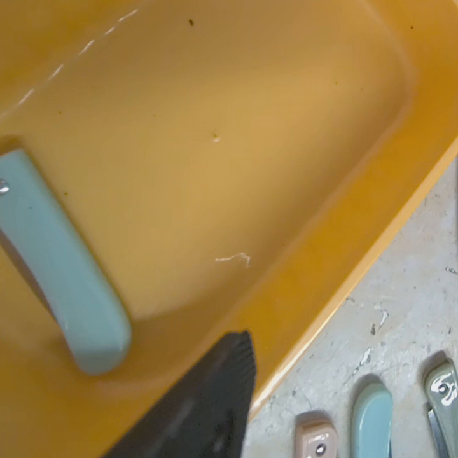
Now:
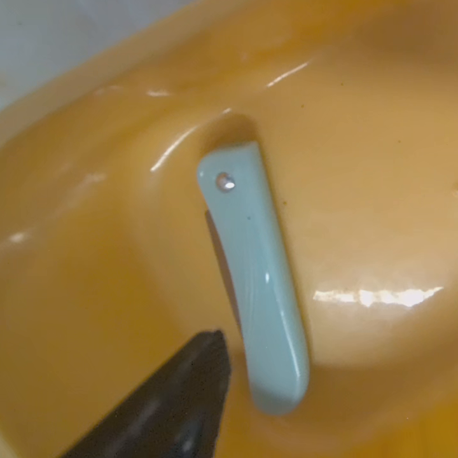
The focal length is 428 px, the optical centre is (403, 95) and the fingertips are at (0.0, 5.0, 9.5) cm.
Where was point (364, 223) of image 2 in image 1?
[143, 188]
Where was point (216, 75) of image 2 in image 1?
out of view
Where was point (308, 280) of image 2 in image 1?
[106, 250]
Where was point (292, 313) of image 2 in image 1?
[100, 281]
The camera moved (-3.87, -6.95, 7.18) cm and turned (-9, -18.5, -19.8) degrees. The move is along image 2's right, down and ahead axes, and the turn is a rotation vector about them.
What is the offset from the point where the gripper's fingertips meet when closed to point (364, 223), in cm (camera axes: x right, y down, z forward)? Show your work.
Match in image 1: (143, 188)
Lens distortion: small
With the camera's turn undone = (143, 188) rotated by (9, 18.5, 19.8) degrees = (302, 54)
Parallax in y = 54 - 223 = -169 px
Pixels from centre = 54 - 95 = -41 px
Depth = (focal length * move down - pixels from centre * move ahead) / parallax = (428 * (-6.95) - (-41) * 7.18) / (-169) = (-2974.6 - (-294.38)) / (-169) = -2680.22 / (-169) = 15.9 cm
Right of the camera ≈ -1.4 cm
Down from the camera ≈ 4.5 cm
Offset = (right, down, depth) - fingertips = (-1.4, 4.5, 15.9) - (0.0, 5.0, 9.5) = (-1.4, -0.5, 6.4) cm
Between the fingers? no
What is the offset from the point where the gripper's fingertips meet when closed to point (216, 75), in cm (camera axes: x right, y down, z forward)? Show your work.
Match in image 1: out of view, so can't triangulate
Depth ≈ 13.9 cm
Right of the camera = (x - centre x) * depth / focal length = (216 - 403) * 13.9 / 428 = -6.1 cm
Down from the camera = (y - centre y) * depth / focal length = (75 - 95) * 13.9 / 428 = -0.6 cm
Offset = (right, down, depth) - fingertips = (-6.1, -0.6, 13.9) - (0.0, 5.0, 9.5) = (-6.1, -5.6, 4.4) cm
Between the fingers? no
